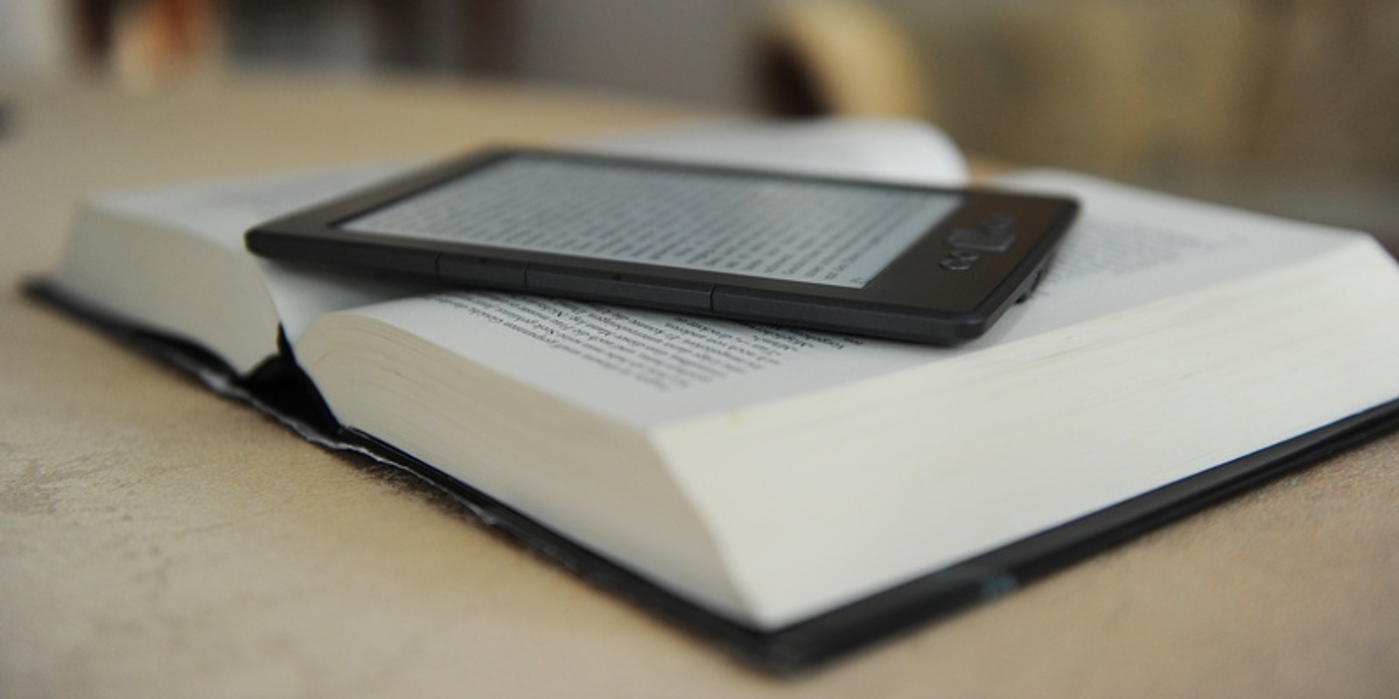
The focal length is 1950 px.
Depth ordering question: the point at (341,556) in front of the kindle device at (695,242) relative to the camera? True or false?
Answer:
True
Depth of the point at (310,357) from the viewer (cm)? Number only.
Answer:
38.0
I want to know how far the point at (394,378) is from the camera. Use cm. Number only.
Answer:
35.4
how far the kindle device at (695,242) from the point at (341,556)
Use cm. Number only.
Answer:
9.7
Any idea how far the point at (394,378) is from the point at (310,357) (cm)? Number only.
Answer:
3.3
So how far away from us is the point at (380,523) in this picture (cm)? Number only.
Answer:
33.7
